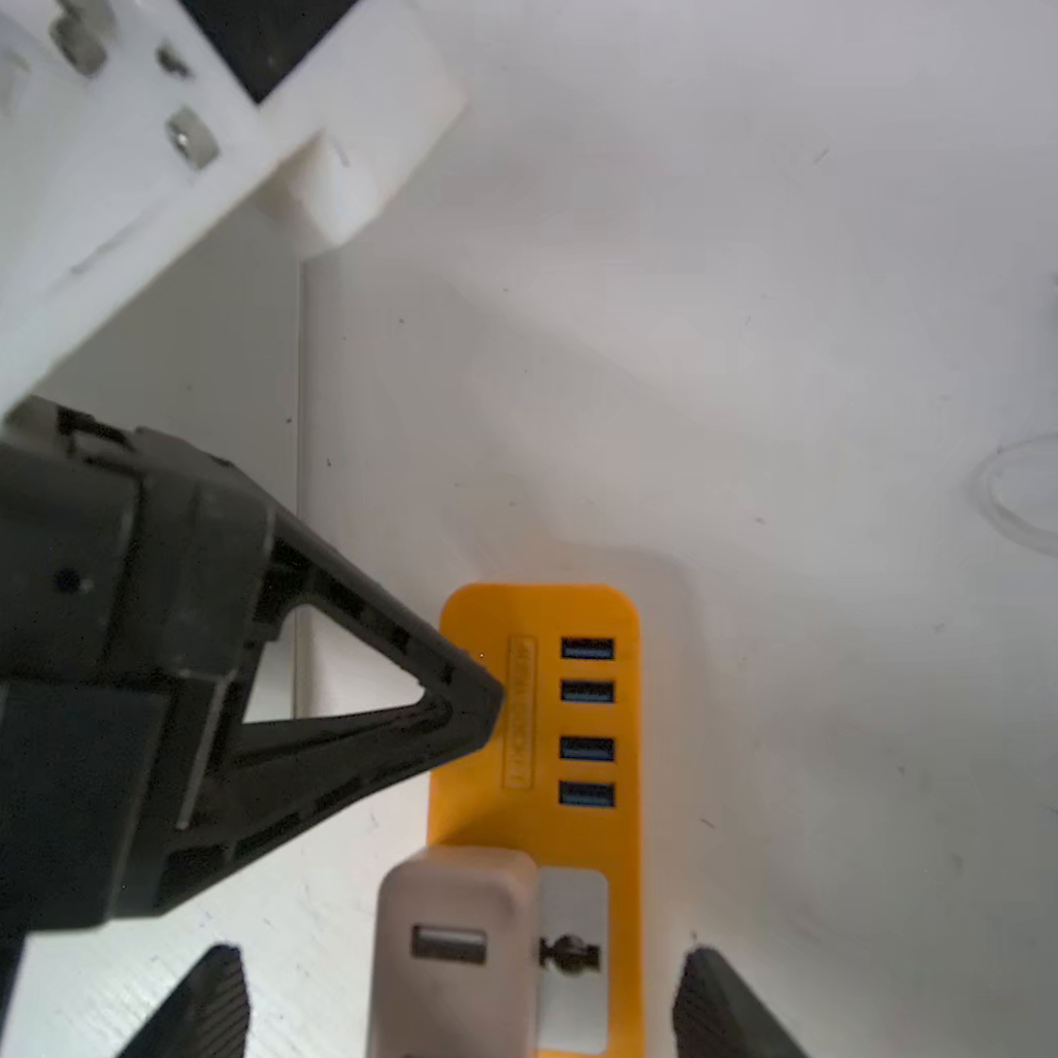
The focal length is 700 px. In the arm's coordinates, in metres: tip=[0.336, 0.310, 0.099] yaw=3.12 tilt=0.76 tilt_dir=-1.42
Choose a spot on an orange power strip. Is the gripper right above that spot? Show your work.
Orange power strip: at (470, 813)
Spot straight below the gripper: (476, 940)
Gap right in the picture ≈ -0.004 m
Gap up in the picture ≈ 0.022 m
Picture right, in the arm's axes = (cos(yaw), sin(yaw)) = (cos(3.12), sin(3.12)) = (-1.000, 0.022)
Picture up, in the arm's axes = (-sin(yaw), cos(yaw)) = (-0.022, -1.000)
Move = gap right × picture right + gap up × picture up = -0.004 × (-1.000, 0.022) + 0.022 × (-0.022, -1.000) = (0.004, -0.022) m
Goal = tip + move = (0.336, 0.310) + (0.004, -0.022) = (0.340, 0.288) m
Distance to move = √(0.004² + (-0.022)²) = 0.022 m
Lined up (within 0.02 m)? 0.022 ≥ 0.02, so no
